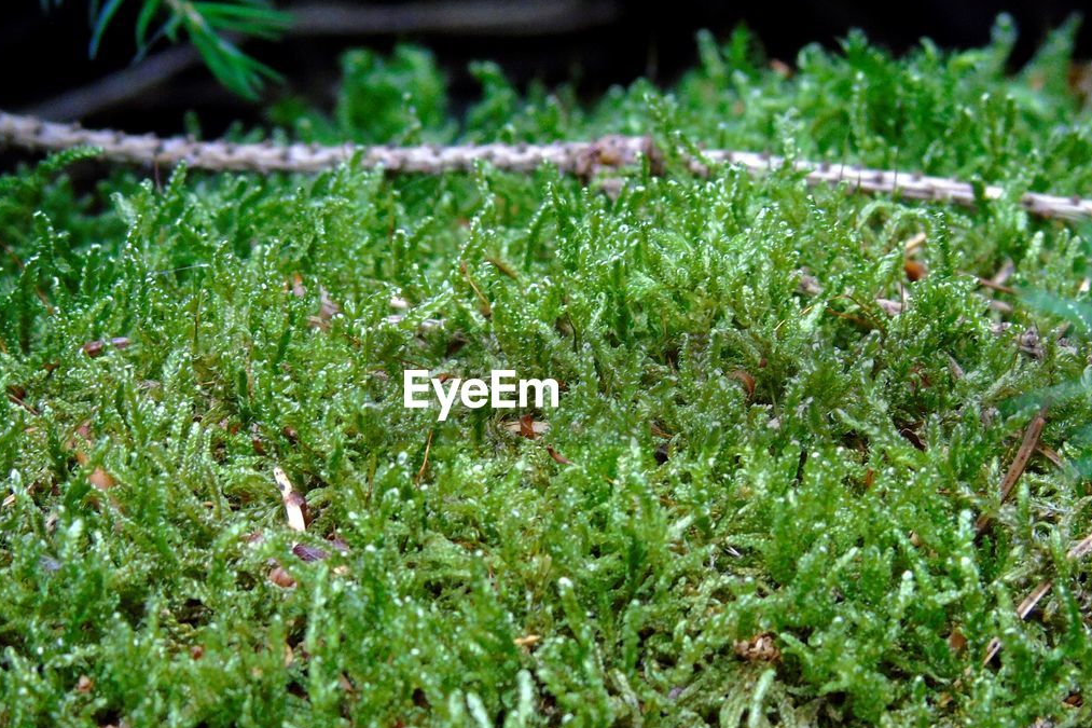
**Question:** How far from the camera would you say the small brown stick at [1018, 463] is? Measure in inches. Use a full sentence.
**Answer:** Measured from the camera, the small brown stick at [1018, 463] is 9.4 in away.

